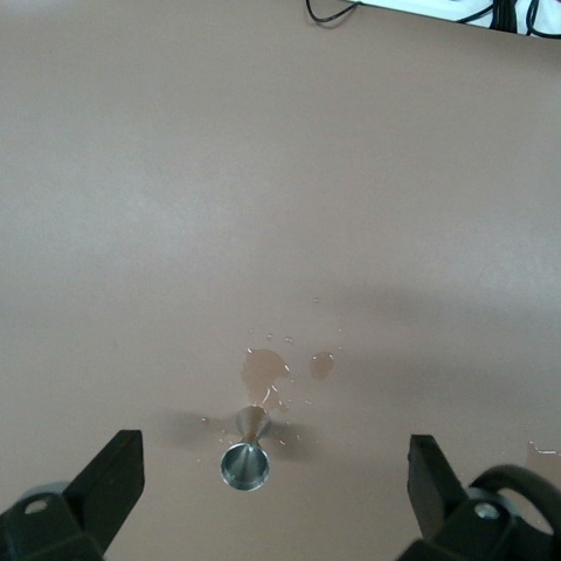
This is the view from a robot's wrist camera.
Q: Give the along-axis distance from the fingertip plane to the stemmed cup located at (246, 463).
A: 26.8 centimeters
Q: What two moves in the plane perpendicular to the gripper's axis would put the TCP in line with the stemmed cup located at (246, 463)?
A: 4.8 centimeters left; 13.6 centimeters down
